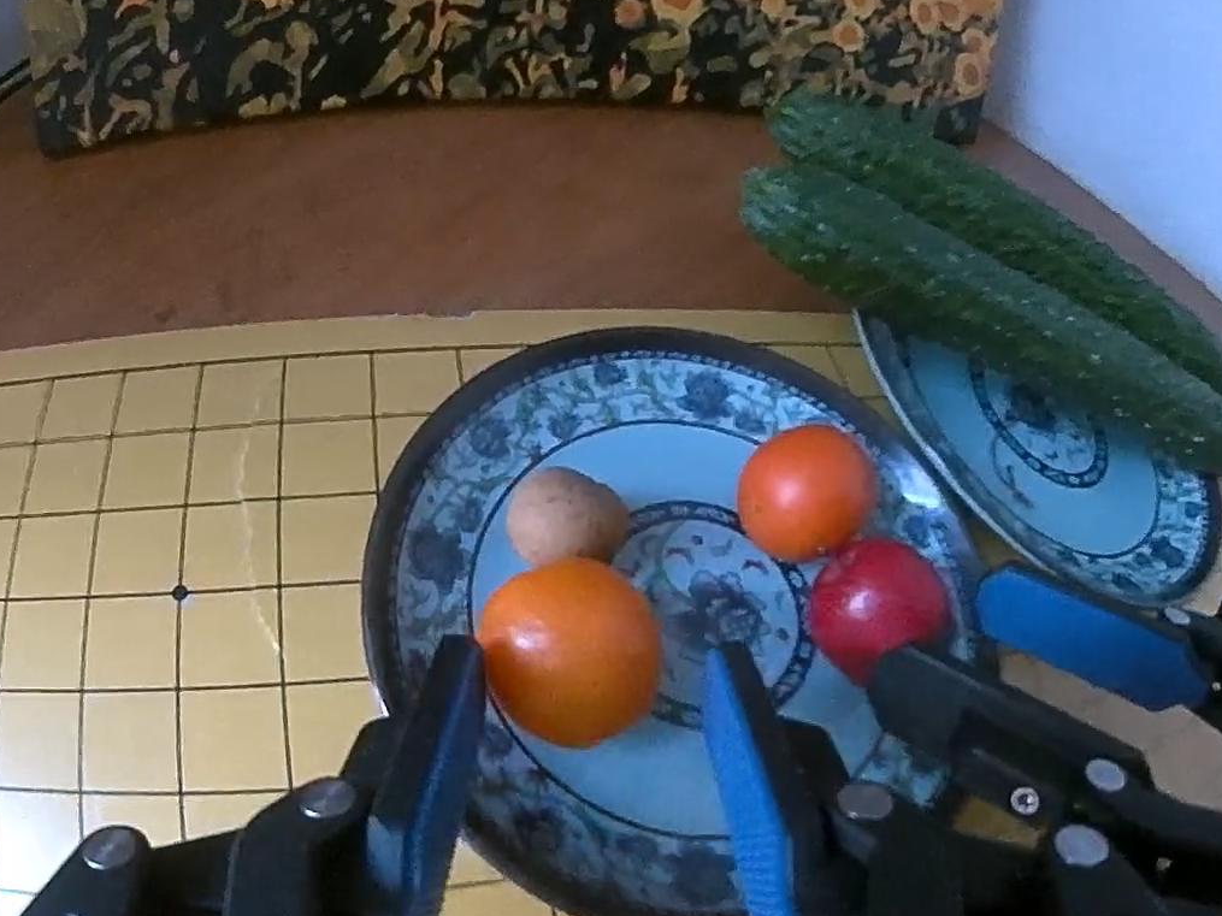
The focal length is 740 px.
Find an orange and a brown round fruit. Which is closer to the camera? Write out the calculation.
Orange: pixel (568, 633), depth ≈ 12.2 cm
Brown round fruit: pixel (561, 513), depth ≈ 14.7 cm
Depths: 12.2 < 14.7
Answer: orange
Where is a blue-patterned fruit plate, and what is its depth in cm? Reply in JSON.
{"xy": [615, 834], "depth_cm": 13.0}
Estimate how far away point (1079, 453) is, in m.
0.22
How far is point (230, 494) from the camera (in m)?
0.16
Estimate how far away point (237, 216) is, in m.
0.22
